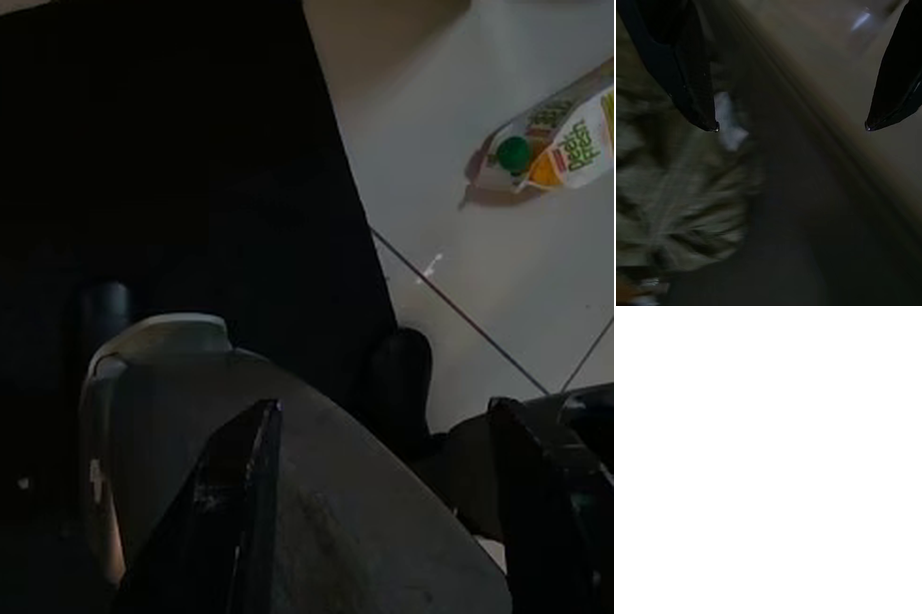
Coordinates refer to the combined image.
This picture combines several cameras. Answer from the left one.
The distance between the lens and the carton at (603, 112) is 65.3 centimeters.
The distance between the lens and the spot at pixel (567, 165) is 65.5 centimeters.
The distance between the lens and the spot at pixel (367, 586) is 12.2 centimeters.
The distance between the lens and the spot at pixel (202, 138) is 62.0 centimeters.
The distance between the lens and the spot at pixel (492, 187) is 71.2 centimeters.
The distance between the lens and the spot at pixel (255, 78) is 62.8 centimeters.
